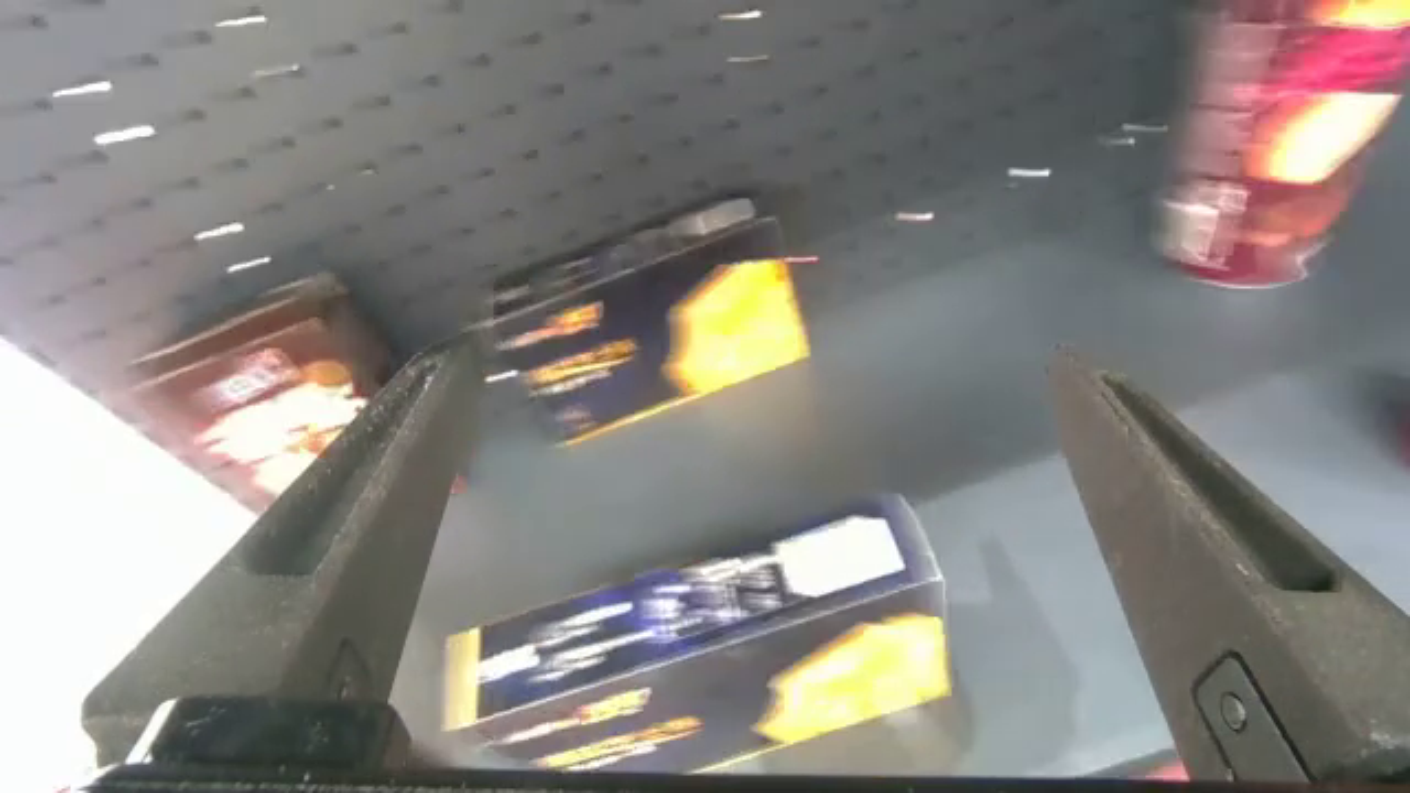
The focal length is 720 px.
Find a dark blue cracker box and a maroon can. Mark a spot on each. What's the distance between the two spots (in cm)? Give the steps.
Dark blue cracker box: pixel (761, 646), depth ~ 23.9 cm
Maroon can: pixel (1300, 75), depth ~ 30.5 cm
Gap across the image ~ 32.6 cm
Depth gap = 30.5 - 23.9 = 6.6 cm
Straight-line distance = sqrt(gap across the image**2 + depth gap**2) = sqrt(32.6**2 + 6.6**2) = 33.3 cm
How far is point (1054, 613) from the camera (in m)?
0.313
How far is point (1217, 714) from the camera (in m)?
0.079
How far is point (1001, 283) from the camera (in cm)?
44.2
